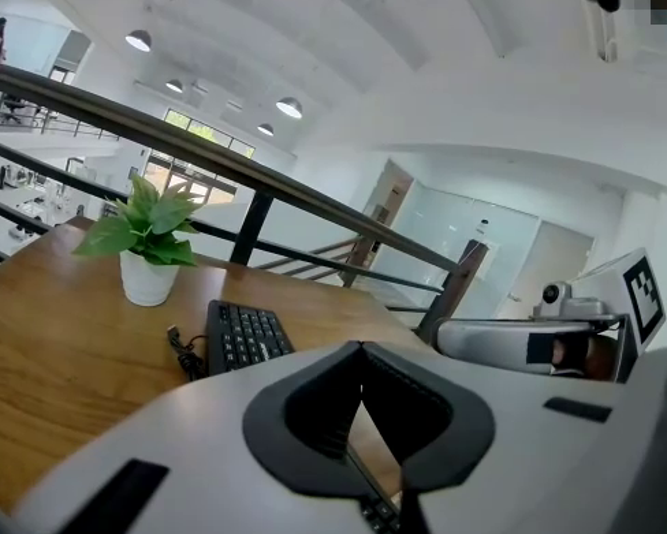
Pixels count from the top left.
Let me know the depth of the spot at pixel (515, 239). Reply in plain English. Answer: The depth at the spot at pixel (515, 239) is 2.70 m.
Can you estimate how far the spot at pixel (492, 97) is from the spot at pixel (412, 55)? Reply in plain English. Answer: Measured in 3D, the distance from the spot at pixel (412, 55) to the spot at pixel (492, 97) is 1.59 m.
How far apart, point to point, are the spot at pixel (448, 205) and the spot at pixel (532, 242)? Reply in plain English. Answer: The actual distance between the spot at pixel (448, 205) and the spot at pixel (532, 242) is close to 1.80 m.
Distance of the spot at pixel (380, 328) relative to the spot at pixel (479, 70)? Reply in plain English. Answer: The direct distance between the spot at pixel (479, 70) and the spot at pixel (380, 328) works out to 3.23 m.
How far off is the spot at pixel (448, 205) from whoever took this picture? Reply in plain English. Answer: The spot at pixel (448, 205) is at a depth of 3.74 m.
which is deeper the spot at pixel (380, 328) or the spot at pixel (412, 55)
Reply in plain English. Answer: Ranking the spot at pixel (380, 328) and the spot at pixel (412, 55) by depth, the farther comes out as the spot at pixel (412, 55).
